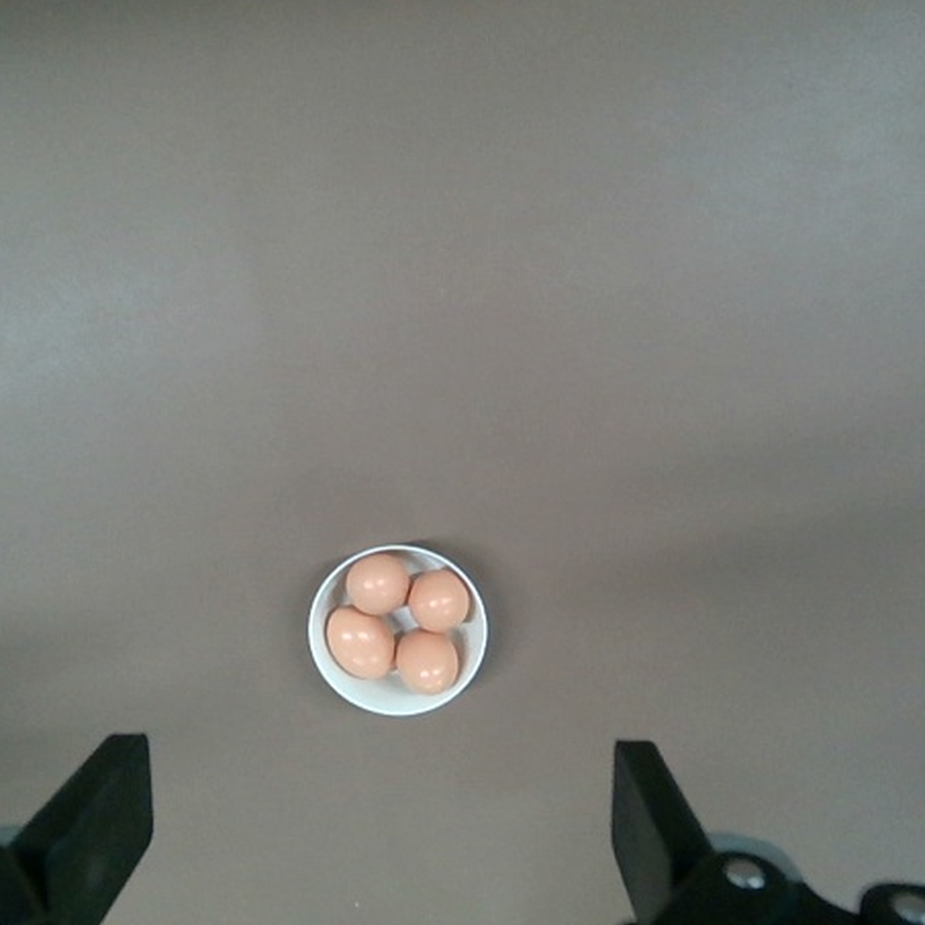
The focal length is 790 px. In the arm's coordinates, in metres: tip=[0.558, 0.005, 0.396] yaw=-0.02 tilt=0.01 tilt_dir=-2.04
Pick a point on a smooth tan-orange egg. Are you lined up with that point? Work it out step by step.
Smooth tan-orange egg: at (427, 658)
Going straight down, the gripper lands at: (422, 482)
Offset right in the image ≈ 0.003 m
Offset up in the image ≈ -0.112 m
Image right, in the arm's axes = (cos(yaw), sin(yaw)) = (cos(-0.02), sin(-0.02)) = (1.000, -0.020)
Image up, in the arm's axes = (-sin(yaw), cos(yaw)) = (0.020, 1.000)
Move = offset right * image right + offset up * image up = 0.003 * (1.000, -0.020) + (-0.112) * (0.020, 1.000) = (0.001, -0.112) m
Goal = tip + move = (0.558, 0.005) + (0.001, -0.112) = (0.559, -0.107) m
Length of the move = sqrt(0.001^2 + (-0.112)^2) = 0.112 m
Lined up (within 0.02 m)? 0.112 >= 0.02, so no
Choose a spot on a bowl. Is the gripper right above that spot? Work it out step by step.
Bowl: at (382, 695)
Going straight down, the gripper lands at: (422, 482)
Offset right in the image ≈ -0.028 m
Offset up in the image ≈ -0.146 m
Image right, in the arm's axes = (cos(yaw), sin(yaw)) = (cos(-0.02), sin(-0.02)) = (1.000, -0.020)
Image up, in the arm's axes = (-sin(yaw), cos(yaw)) = (0.020, 1.000)
Move = offset right * image right + offset up * image up = -0.028 * (1.000, -0.020) + (-0.146) * (0.020, 1.000) = (-0.031, -0.145) m
Goal = tip + move = (0.558, 0.005) + (-0.031, -0.145) = (0.527, -0.140) m
Length of the move = sqrt((-0.031)^2 + (-0.145)^2) = 0.148 m
Lined up (within 0.02 m)? 0.148 >= 0.02, so no
